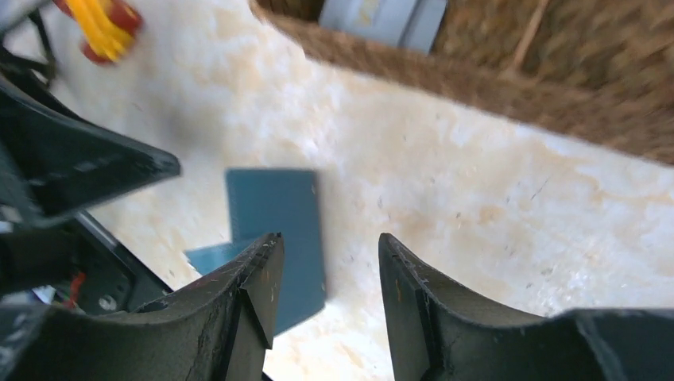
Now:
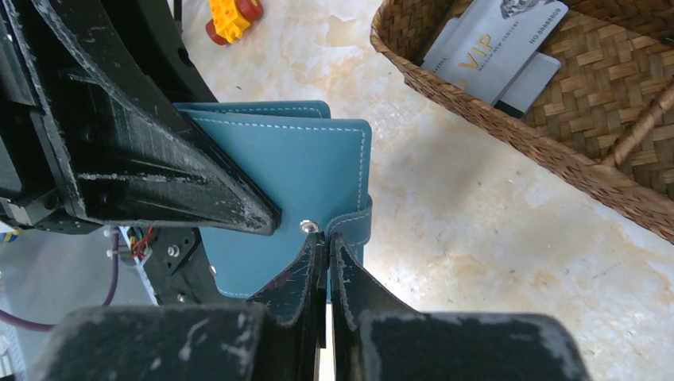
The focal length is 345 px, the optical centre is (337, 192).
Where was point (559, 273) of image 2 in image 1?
[501, 203]
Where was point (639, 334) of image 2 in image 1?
[585, 238]
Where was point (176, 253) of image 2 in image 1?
[110, 305]
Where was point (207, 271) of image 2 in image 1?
hidden
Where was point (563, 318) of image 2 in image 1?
[516, 246]
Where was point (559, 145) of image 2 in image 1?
[461, 65]
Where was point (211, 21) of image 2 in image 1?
[86, 42]
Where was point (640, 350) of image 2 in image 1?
[589, 253]
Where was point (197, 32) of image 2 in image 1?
[77, 59]
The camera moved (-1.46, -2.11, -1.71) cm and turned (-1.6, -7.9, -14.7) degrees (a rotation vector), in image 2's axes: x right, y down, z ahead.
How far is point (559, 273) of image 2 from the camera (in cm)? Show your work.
Same point in image 1: (501, 203)
Lens distortion: small
Without the rotation = (501, 203) rotated by (1.6, 7.9, 14.7) degrees = (555, 245)
Parallax in y = 245 - 273 = -28 px
Pixels from centre = 245 - 192 = 53 px
Depth = (focal length * move down - pixels from centre * move ahead) / parallax = (345 * (-2.11) - 53 * (-1.71)) / (-28) = (-727.95 - (-90.63)) / (-28) = -637.32 / (-28) = 22.8 cm
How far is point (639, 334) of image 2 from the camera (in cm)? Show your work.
Same point in image 1: (585, 238)
Lens distortion: small
Without the rotation = (585, 238) rotated by (1.6, 7.9, 14.7) degrees = (641, 308)
Parallax in y = 308 - 334 = -26 px
Pixels from centre = 308 - 192 = 116 px
Depth = (focal length * move down - pixels from centre * move ahead) / parallax = (345 * (-2.11) - 116 * (-1.71)) / (-26) = (-727.95 - (-198.36)) / (-26) = -529.59 / (-26) = 20.4 cm
